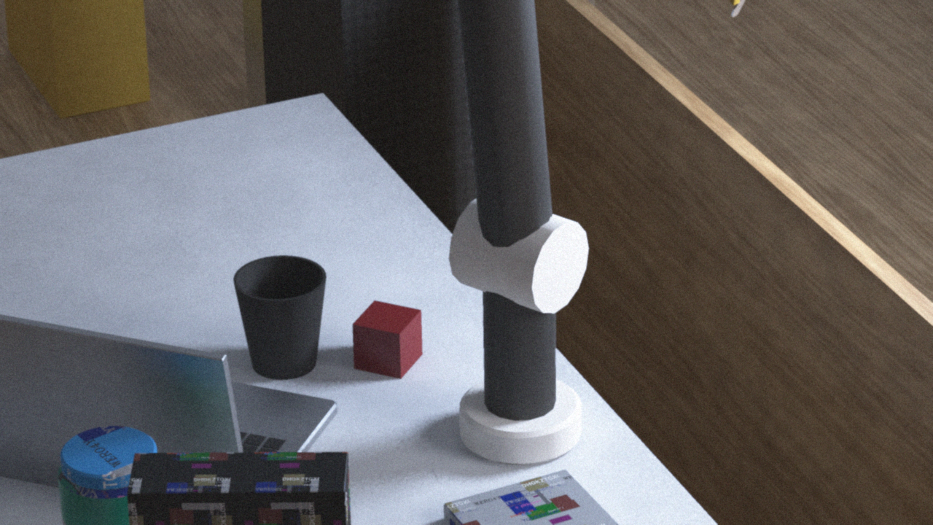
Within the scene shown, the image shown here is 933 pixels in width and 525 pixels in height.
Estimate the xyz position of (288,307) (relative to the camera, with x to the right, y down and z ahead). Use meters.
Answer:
(-0.165, 0.042, 3.076)

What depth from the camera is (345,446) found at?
3022mm

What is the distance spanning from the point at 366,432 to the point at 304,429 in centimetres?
5.9

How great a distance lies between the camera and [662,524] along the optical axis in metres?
2.902

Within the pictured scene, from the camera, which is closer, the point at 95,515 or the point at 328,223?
the point at 95,515

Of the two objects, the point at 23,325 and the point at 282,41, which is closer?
the point at 23,325

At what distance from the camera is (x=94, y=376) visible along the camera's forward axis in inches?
112.46

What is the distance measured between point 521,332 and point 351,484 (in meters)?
0.205

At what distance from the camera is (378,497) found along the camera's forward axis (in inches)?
116.03

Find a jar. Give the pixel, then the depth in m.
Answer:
[99,475], 2.744 m

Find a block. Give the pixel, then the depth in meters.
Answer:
(387,339), 3.110 meters

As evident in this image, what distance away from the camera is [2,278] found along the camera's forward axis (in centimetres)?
330.8

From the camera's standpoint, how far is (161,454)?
8.591 feet

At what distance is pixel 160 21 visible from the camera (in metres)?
5.280

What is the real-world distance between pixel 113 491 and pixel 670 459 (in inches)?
35.50

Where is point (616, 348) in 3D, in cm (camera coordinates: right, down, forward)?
(16.1, 9.3, 357.1)

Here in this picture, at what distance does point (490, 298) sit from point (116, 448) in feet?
1.235

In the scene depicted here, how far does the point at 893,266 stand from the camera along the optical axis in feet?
14.900

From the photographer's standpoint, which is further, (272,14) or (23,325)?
(272,14)
